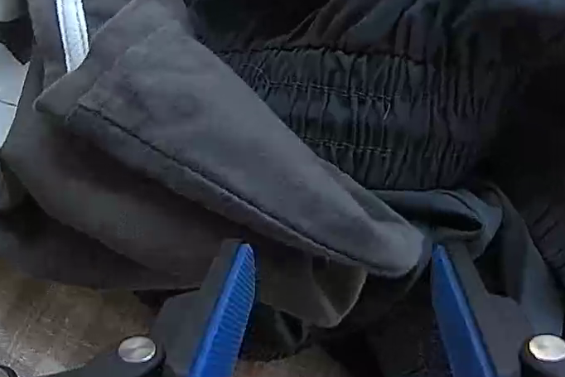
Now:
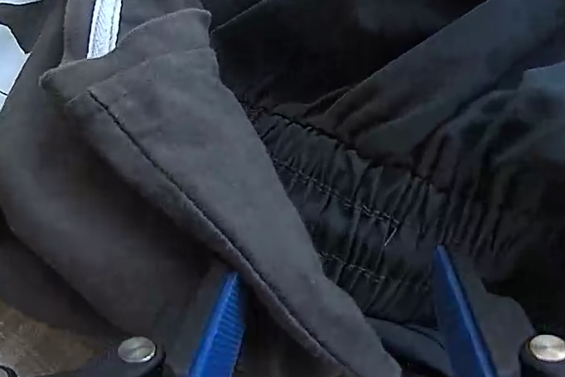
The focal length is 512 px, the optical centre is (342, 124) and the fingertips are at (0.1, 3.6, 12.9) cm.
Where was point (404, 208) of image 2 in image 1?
[392, 85]
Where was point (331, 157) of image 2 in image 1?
[321, 62]
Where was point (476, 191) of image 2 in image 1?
[447, 56]
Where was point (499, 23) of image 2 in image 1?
out of view
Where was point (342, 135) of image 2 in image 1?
[327, 42]
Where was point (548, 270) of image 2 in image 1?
[527, 119]
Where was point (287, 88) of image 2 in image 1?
[271, 26]
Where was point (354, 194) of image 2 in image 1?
[348, 85]
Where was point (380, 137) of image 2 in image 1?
[358, 32]
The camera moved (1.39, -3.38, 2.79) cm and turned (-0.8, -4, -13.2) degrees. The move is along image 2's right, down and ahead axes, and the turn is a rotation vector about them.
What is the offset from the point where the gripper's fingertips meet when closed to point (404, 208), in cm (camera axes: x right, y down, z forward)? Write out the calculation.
In image 1: (392, 85)
Lens distortion: small
Corrected for the turn = (392, 85) rotated by (0.8, 4, 13.2) degrees = (437, 94)
Parallax in y = 94 - 208 = -114 px
Pixels from centre = 94 - 124 = -30 px
Depth = (focal length * move down - pixels from centre * move ahead) / parallax = (512 * (-3.38) - (-30) * 2.79) / (-114) = (-1730.56 - (-83.7)) / (-114) = -1646.86 / (-114) = 14.4 cm
Right of the camera = (x - centre x) * depth / focal length = (404 - 342) * 14.4 / 512 = 1.7 cm
Down from the camera = (y - centre y) * depth / focal length = (208 - 124) * 14.4 / 512 = 2.4 cm
Offset = (right, down, depth) - fingertips = (1.7, 2.4, 14.4) - (0.1, 3.6, 12.9) = (1.6, -1.2, 1.5) cm
If I closed now, would that point be between the fingertips? no
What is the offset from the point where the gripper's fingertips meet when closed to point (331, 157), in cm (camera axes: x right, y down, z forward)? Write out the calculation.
In image 1: (321, 62)
Lens distortion: small
Corrected for the turn = (321, 62) rotated by (0.8, 4, 13.2) degrees = (372, 56)
Parallax in y = 56 - 157 = -101 px
Pixels from centre = 56 - 124 = -68 px
Depth = (focal length * move down - pixels from centre * move ahead) / parallax = (512 * (-3.38) - (-68) * 2.79) / (-101) = (-1730.56 - (-189.72)) / (-101) = -1540.84 / (-101) = 15.3 cm
Right of the camera = (x - centre x) * depth / focal length = (331 - 342) * 15.3 / 512 = -0.3 cm
Down from the camera = (y - centre y) * depth / focal length = (157 - 124) * 15.3 / 512 = 1.0 cm
Offset = (right, down, depth) - fingertips = (-0.3, 1.0, 15.3) - (0.1, 3.6, 12.9) = (-0.4, -2.6, 2.4) cm
If I closed now, would that point be between the fingertips? no
